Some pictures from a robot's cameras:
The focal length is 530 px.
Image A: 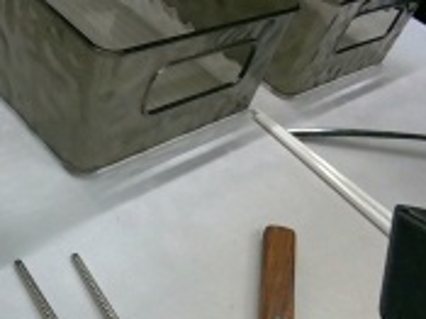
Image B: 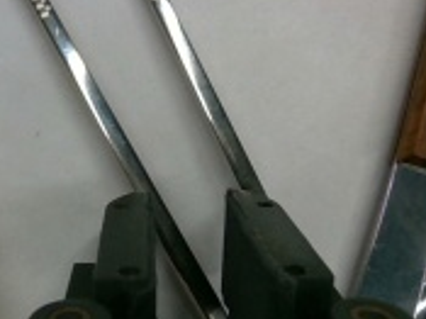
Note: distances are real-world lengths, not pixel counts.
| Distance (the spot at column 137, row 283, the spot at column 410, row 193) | 7.8 centimeters |
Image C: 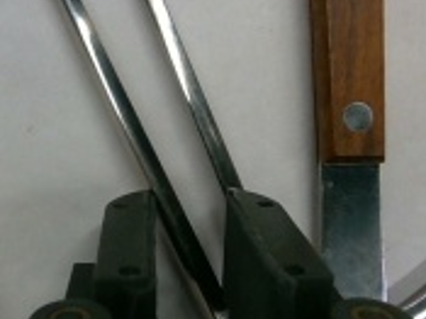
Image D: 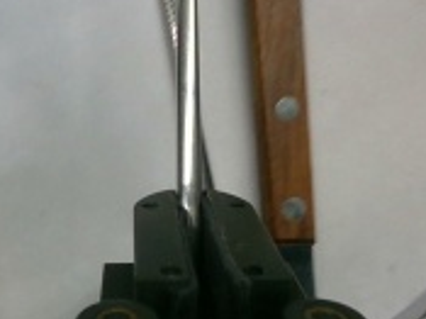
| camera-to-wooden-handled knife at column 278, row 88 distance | 15.2 centimeters |
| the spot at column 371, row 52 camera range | 17.6 centimeters |
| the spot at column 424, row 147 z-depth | 17.5 centimeters |
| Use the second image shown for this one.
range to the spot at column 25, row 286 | 10.5 centimeters |
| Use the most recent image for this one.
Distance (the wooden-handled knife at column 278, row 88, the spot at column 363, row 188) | 4.1 centimeters |
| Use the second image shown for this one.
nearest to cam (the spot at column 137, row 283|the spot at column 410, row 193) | the spot at column 137, row 283 |
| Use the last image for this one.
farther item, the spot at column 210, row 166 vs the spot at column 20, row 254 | the spot at column 210, row 166 |
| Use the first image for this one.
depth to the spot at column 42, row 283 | 21.8 centimeters |
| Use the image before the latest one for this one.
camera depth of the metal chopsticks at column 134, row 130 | 10.9 centimeters |
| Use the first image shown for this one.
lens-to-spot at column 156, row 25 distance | 40.9 centimeters |
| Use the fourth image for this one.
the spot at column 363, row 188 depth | 16.5 centimeters |
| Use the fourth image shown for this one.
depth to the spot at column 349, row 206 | 16.2 centimeters |
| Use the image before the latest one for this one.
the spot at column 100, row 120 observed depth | 10.8 centimeters |
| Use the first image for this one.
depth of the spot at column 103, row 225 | 25.3 centimeters |
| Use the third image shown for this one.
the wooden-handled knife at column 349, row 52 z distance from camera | 11.4 centimeters |
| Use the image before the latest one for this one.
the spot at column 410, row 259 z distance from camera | 12.7 centimeters |
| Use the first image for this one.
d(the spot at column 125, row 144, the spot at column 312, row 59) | 16.2 centimeters |
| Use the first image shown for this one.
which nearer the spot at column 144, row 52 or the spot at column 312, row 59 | the spot at column 144, row 52 |
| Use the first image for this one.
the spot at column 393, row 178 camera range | 36.4 centimeters |
